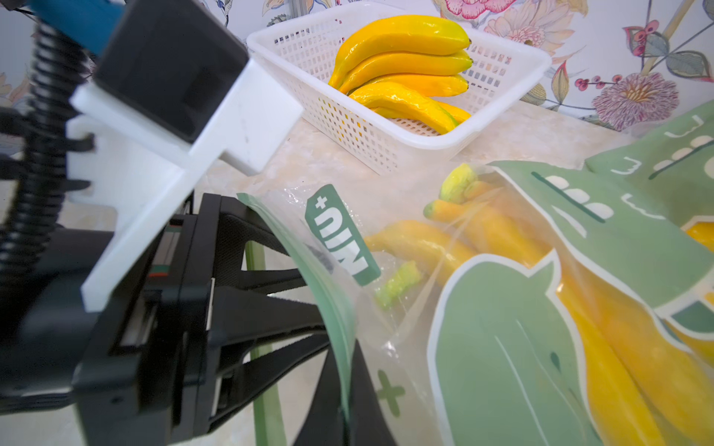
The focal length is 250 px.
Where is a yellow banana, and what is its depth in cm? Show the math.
Pixel: (427, 34)
Edge pixels: (335, 60), (457, 24)
Size in pixels = sqrt((457 - 335)^2 + (60 - 24)^2) = 127 px
Actual size: about 16.2 cm
Distance from the camera = focal length * actual size / size in pixels = 250 * 16.2 / 127 = 31.9 cm
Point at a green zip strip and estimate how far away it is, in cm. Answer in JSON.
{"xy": [269, 428], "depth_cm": 18.5}
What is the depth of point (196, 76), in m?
0.06
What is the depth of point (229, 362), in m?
0.09
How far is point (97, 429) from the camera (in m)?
0.08
